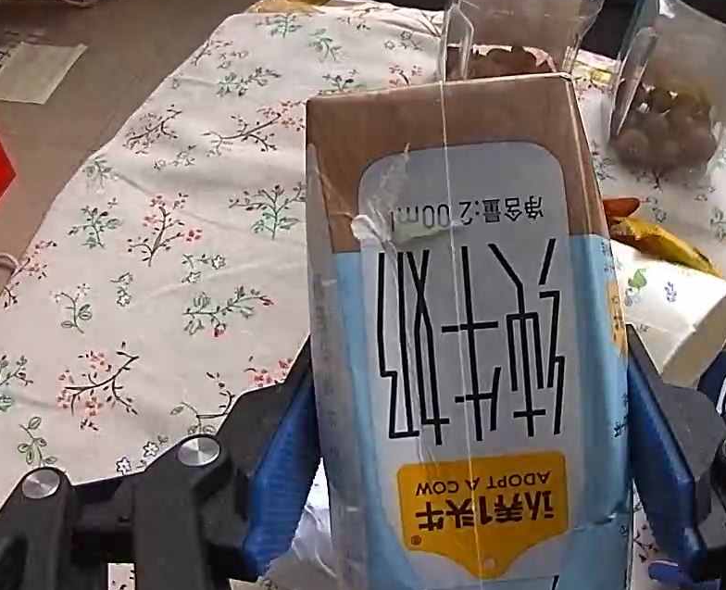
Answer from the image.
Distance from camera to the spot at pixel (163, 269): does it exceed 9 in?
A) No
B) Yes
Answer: B) Yes
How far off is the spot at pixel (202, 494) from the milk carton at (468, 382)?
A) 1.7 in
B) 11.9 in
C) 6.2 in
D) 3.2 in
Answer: A) 1.7 in
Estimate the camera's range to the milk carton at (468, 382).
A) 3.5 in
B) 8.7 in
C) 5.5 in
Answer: A) 3.5 in
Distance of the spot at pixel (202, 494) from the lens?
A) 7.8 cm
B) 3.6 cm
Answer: A) 7.8 cm
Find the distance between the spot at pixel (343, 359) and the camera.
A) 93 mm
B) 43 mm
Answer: A) 93 mm
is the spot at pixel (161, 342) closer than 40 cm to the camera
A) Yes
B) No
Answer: A) Yes
